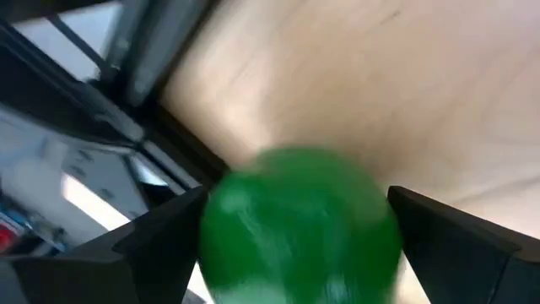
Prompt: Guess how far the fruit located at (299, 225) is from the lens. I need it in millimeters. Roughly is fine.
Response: 68 millimetres

